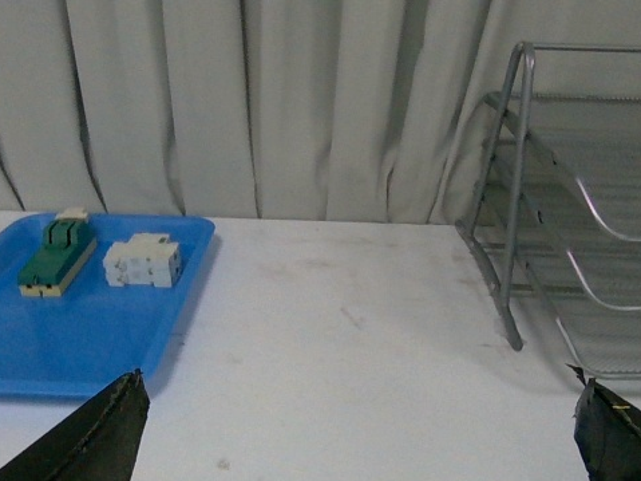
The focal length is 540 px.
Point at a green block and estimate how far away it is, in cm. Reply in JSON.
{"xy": [58, 259], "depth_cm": 60.6}
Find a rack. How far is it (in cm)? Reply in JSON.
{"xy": [519, 204], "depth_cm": 54.1}
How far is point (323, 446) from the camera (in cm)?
41.8
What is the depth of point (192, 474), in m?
0.394
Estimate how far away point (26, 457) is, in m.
0.074
